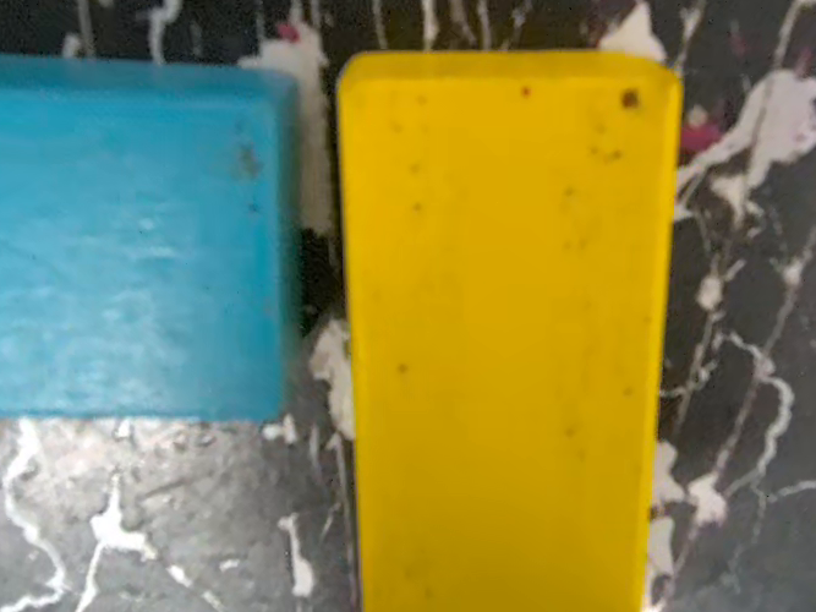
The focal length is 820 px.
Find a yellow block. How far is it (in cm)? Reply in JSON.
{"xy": [510, 157], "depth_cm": 7.0}
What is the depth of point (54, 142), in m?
0.069
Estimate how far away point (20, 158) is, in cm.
6.9
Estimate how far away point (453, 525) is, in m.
0.080
